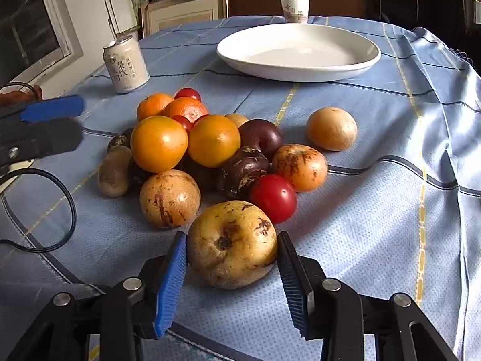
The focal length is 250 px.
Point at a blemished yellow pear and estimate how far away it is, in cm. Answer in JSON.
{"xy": [231, 243], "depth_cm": 10.6}
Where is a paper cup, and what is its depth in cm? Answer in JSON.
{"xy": [294, 8], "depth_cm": 46.8}
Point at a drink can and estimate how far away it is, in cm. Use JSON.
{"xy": [125, 63], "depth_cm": 33.7}
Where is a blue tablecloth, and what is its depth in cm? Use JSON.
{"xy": [411, 222], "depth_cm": 14.2}
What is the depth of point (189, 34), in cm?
60.5
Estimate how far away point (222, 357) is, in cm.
9.9
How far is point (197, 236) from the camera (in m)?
0.113
